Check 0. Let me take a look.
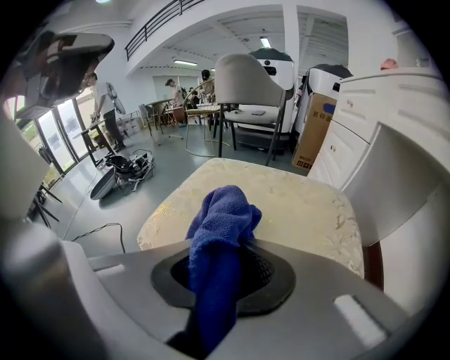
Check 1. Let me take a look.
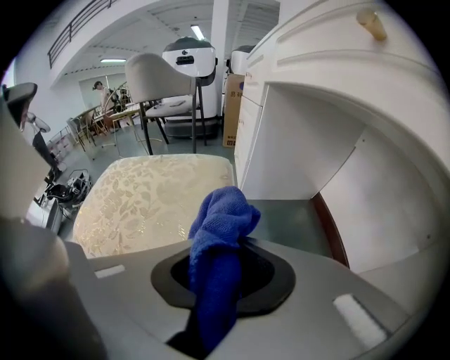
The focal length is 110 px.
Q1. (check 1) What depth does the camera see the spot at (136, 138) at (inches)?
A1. approximately 49.7 inches

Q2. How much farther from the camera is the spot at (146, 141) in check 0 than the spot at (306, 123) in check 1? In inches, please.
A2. 62.2 inches

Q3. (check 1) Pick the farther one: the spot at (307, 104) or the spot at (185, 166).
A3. the spot at (307, 104)

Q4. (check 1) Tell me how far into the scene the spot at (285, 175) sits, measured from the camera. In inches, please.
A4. approximately 19.7 inches

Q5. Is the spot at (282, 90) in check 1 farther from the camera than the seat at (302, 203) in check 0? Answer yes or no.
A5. yes

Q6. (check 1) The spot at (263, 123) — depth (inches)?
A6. approximately 12.4 inches

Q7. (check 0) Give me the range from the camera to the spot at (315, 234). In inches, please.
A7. approximately 4.0 inches

